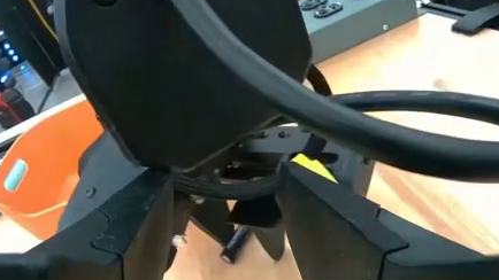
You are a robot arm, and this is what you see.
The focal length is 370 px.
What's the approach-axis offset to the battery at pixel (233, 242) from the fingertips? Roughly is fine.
0.11 meters
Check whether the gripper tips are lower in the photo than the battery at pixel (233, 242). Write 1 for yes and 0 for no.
0
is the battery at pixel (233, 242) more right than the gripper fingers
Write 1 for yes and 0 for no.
1
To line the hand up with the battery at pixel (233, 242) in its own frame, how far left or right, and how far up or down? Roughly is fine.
0.01 meters to the right / 0.12 meters down
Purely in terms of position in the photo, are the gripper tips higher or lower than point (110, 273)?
higher
